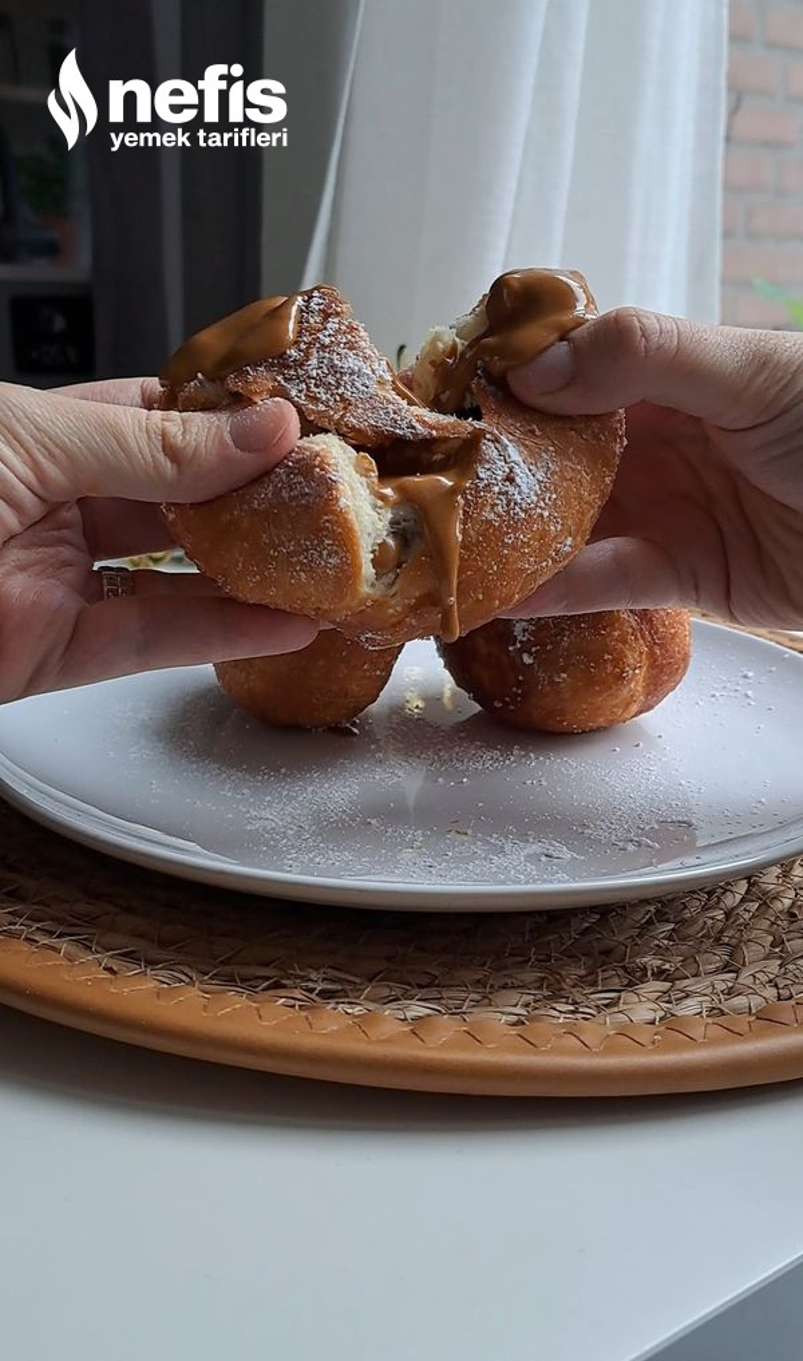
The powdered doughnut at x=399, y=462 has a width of 10.5 centimeters.
